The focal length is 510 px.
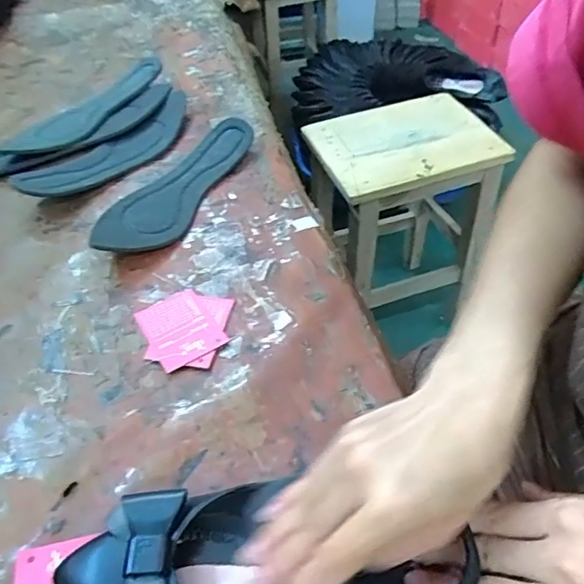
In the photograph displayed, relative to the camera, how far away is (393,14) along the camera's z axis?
2.34 metres

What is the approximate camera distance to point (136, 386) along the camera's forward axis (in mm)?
394

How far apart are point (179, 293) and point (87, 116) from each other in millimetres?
338

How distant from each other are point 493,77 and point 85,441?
1321 millimetres

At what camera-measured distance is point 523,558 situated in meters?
0.26

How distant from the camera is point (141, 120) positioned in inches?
25.07

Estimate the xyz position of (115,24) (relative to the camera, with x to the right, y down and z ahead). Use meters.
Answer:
(-0.315, -0.475, 0.898)

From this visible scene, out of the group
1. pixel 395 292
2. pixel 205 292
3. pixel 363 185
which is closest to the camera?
pixel 205 292

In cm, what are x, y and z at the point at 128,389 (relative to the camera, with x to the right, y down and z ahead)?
(-12.7, 7.6, 39.3)

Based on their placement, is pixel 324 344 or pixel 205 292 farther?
pixel 205 292

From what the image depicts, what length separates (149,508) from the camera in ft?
0.99

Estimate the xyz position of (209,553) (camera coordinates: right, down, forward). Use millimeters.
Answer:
(-51, 160, 309)

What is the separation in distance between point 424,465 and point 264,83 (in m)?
1.84

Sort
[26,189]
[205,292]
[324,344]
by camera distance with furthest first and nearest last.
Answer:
1. [26,189]
2. [205,292]
3. [324,344]

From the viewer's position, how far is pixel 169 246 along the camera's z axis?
0.49 metres

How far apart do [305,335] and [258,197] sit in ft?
0.64

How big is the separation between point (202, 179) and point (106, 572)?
398 mm

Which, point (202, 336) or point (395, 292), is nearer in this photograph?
point (202, 336)

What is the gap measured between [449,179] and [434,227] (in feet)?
1.35

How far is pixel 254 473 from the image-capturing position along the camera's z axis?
1.146ft

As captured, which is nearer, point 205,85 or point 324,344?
point 324,344

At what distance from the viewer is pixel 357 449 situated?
255 mm

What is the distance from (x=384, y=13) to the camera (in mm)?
2297
